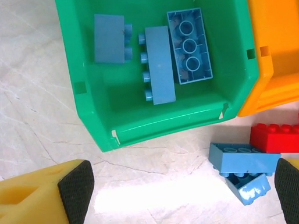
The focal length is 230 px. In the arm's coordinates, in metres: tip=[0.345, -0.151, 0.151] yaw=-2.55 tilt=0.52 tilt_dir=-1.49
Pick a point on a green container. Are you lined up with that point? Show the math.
Green container: pixel (162, 119)
Going straight down, the gripper lands at: (151, 129)
Offset right in the image ≈ 0.007 m
Offset up in the image ≈ 0.007 m
Image right, in the arm's axes = (cos(yaw), sin(yaw)) = (cos(-2.55), sin(-2.55)) = (-0.830, -0.558)
Image up, in the arm's axes = (-sin(yaw), cos(yaw)) = (0.558, -0.830)
Move = offset right × image right + offset up × image up = 0.007 × (-0.830, -0.558) + 0.007 × (0.558, -0.830) = (-0.002, -0.010) m
Target = tip + move = (0.345, -0.151) + (-0.002, -0.010) = (0.343, -0.161) m
Length of the move = √((-0.002)² + (-0.010)²) = 0.010 m
Lined up (within 0.02 m)? 0.010 < 0.02, so yes
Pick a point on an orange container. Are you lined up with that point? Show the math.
Orange container: pixel (290, 14)
Going straight down, the gripper lands at: (151, 129)
Offset right in the image ≈ 0.158 m
Offset up in the image ≈ 0.111 m
Image right, in the arm's axes = (cos(yaw), sin(yaw)) = (cos(-2.55), sin(-2.55)) = (-0.830, -0.558)
Image up, in the arm's axes = (-sin(yaw), cos(yaw)) = (0.558, -0.830)
Move = offset right × image right + offset up × image up = 0.158 × (-0.830, -0.558) + 0.111 × (0.558, -0.830) = (-0.069, -0.180) m
Target = tip + move = (0.345, -0.151) + (-0.069, -0.180) = (0.276, -0.331) m
Length of the move = √((-0.069)² + (-0.180)²) = 0.193 m
Lined up (within 0.02 m)? 0.193 ≥ 0.02, so no
